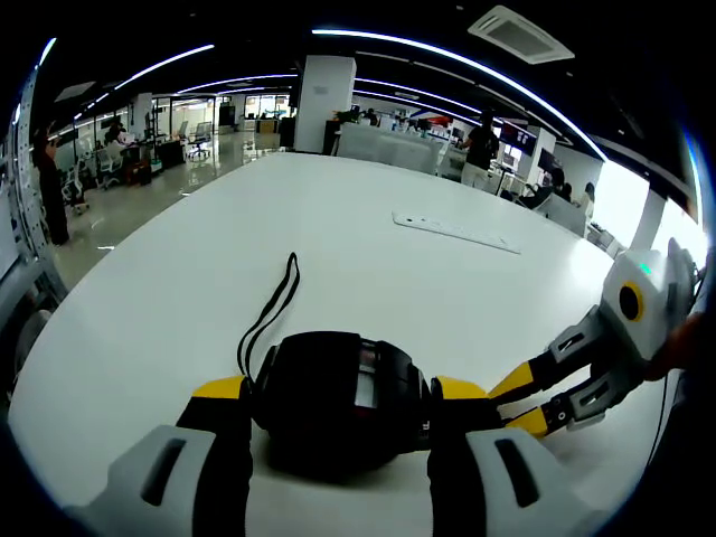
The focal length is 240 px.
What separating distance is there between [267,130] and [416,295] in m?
6.075

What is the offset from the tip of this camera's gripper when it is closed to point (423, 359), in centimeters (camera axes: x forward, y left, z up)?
(7.2, -6.0, -1.8)

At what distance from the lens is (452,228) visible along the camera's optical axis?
17.12 inches

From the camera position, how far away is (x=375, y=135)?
92.0cm

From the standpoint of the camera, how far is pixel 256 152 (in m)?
3.956

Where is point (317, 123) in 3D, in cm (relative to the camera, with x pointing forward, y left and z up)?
(429.7, 69.9, 314.8)

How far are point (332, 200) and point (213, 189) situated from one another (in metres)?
0.280

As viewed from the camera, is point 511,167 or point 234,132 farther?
point 234,132

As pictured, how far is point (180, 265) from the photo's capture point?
233mm

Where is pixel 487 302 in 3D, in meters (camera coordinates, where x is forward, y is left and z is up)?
(0.263, -0.175, -0.040)

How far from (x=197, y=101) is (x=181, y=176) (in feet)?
9.720

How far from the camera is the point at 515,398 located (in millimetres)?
134

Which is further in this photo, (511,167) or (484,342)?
(511,167)

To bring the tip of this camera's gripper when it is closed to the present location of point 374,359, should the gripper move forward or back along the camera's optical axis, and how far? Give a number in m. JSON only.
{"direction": "back", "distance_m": 0.030}

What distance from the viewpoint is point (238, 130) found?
4.713m

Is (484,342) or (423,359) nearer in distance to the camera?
(423,359)

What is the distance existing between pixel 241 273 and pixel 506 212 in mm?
849

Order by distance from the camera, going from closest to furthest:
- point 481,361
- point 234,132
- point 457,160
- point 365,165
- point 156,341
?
point 156,341, point 481,361, point 365,165, point 457,160, point 234,132

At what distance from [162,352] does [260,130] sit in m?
6.185

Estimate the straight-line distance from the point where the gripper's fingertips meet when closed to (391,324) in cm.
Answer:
10.7

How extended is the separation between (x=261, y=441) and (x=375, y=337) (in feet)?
0.421

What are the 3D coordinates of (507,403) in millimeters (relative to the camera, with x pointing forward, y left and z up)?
(137, -127, -107)

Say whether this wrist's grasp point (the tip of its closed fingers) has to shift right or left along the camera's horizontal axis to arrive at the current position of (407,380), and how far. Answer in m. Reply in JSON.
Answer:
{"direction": "right", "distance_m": 0.020}

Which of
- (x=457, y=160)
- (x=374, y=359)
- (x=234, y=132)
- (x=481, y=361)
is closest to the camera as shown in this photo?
(x=374, y=359)

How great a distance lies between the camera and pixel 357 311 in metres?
0.224

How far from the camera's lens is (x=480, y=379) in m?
0.173

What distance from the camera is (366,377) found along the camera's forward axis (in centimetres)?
7.9
